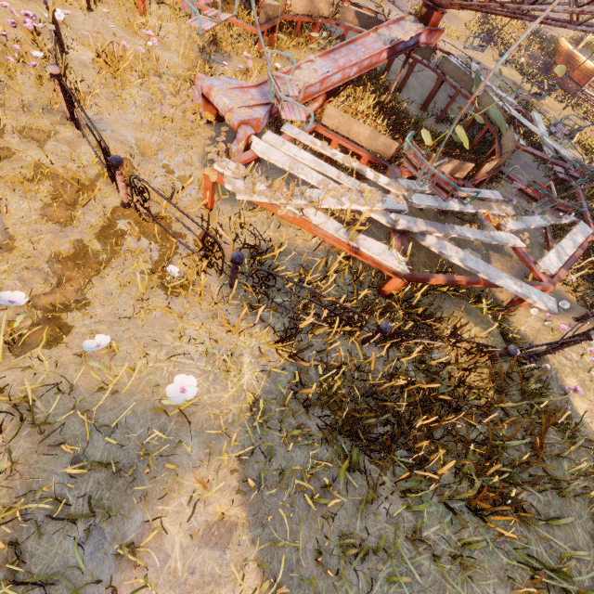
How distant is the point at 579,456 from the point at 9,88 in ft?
33.3

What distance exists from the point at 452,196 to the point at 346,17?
8.35 m

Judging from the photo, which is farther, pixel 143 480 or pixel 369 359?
pixel 369 359

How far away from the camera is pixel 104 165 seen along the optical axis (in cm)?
432

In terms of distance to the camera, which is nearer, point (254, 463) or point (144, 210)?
point (254, 463)

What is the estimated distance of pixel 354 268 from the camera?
15.9 ft

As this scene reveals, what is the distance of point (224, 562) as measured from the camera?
2.44m

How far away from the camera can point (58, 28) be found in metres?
5.24

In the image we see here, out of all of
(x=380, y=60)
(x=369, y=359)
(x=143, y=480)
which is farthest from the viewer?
(x=380, y=60)

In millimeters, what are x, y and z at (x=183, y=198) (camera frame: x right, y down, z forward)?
(-1818, -1581, 4750)

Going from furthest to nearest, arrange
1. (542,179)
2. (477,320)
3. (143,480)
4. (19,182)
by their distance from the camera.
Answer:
(542,179) → (477,320) → (19,182) → (143,480)

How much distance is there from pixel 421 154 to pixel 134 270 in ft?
14.0

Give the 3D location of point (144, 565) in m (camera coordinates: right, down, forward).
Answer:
(-1.15, 2.02, 2.24)

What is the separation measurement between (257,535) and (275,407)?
43.0 inches

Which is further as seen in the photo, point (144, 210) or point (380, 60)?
point (380, 60)

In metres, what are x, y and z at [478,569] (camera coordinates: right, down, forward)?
(1.70, 2.55, 2.78)

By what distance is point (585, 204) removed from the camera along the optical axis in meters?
5.13

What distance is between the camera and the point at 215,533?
254cm

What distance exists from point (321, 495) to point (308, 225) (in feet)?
10.6

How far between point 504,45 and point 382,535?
82.1 feet

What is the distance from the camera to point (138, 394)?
3033mm

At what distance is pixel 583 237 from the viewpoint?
647 centimetres

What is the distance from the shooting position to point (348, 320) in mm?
3840
